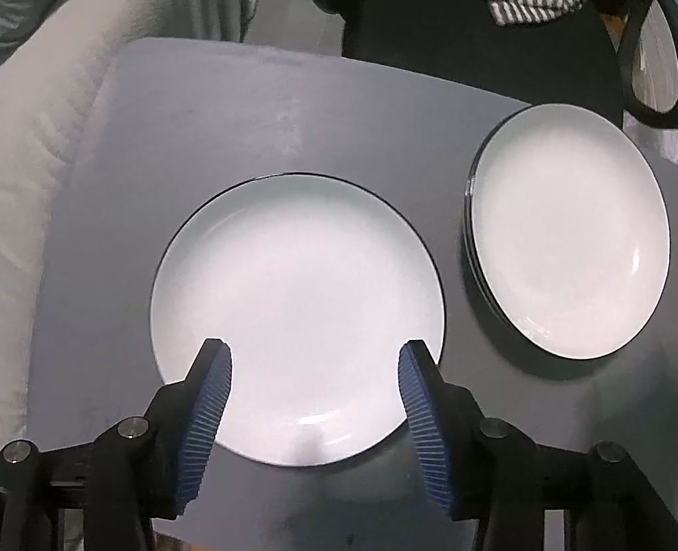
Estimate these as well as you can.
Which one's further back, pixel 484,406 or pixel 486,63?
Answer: Between pixel 486,63 and pixel 484,406, the one that lies farther from the camera is pixel 486,63.
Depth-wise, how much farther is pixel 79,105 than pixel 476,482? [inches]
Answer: Compared with pixel 476,482, pixel 79,105 is farther from the lens by 18.5 inches.
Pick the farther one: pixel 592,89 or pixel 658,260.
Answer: Depth comparison of pixel 592,89 and pixel 658,260: the farther is pixel 592,89.
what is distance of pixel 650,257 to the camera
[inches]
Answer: Along the camera's viewing axis, pixel 650,257 is 9.6 inches out.
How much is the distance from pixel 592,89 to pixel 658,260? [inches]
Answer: The straight-line distance between pixel 592,89 and pixel 658,260 is 17.7 inches.
